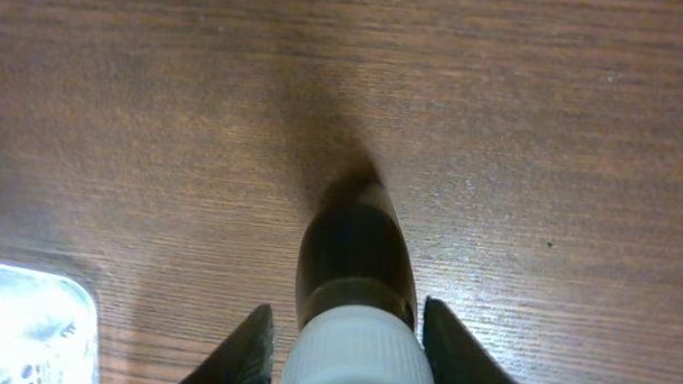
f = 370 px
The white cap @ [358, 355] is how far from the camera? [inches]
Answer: 2.5 in
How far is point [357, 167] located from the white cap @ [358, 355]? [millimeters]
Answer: 109 mm
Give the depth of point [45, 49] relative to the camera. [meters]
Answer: 0.158 m
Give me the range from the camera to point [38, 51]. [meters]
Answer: 0.158 m
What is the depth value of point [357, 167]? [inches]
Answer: 6.5 in
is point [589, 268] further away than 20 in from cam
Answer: no
